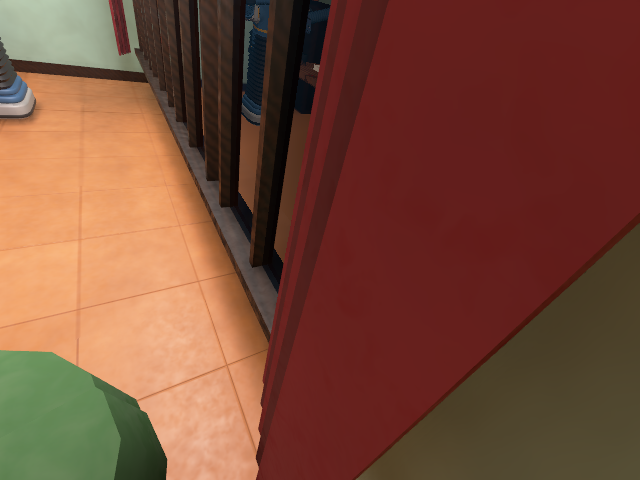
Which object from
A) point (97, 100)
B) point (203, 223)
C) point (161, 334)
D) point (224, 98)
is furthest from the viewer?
point (97, 100)

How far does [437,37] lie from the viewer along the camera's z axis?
0.307ft

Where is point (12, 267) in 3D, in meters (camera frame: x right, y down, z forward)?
(-1.450, 0.130, 1.358)

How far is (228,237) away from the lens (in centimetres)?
105.9

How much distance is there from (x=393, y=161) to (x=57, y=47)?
4.848 m

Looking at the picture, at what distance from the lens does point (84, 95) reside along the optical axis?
3097 millimetres

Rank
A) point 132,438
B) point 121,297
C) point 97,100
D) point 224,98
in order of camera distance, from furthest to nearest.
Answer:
point 97,100, point 121,297, point 224,98, point 132,438

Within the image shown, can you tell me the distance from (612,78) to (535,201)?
0.030 meters

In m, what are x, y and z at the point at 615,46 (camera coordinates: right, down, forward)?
(0.063, -0.041, 0.061)

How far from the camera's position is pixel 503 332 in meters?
0.092

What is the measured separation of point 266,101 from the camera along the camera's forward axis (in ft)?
2.123

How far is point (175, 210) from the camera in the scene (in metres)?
1.931

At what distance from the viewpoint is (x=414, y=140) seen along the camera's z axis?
108mm

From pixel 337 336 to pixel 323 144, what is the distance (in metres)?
0.156

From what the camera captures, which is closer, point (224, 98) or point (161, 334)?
point (224, 98)

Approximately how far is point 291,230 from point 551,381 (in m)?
0.391

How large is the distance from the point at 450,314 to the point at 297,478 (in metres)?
0.313

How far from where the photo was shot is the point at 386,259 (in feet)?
0.434

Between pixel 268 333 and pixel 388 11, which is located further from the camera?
pixel 268 333

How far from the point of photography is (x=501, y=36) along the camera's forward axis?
0.078 metres

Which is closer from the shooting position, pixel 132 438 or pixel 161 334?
pixel 132 438

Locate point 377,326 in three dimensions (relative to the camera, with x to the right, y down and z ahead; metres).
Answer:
(0.029, 0.044, 0.147)

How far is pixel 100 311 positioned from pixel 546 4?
1.636 m
